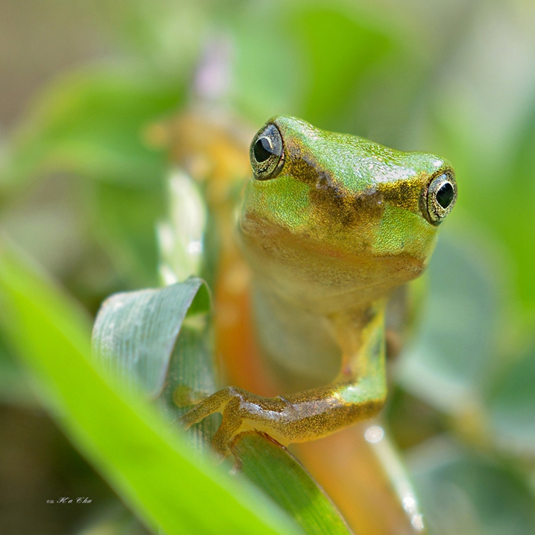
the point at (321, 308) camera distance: 6.2 centimetres
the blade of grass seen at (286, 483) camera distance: 4.9 centimetres
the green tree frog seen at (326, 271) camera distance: 5.6 centimetres
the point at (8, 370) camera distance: 7.1 centimetres
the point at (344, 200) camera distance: 5.2 centimetres
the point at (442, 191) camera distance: 5.5 centimetres
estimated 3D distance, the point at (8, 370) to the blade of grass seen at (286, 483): 3.1 centimetres
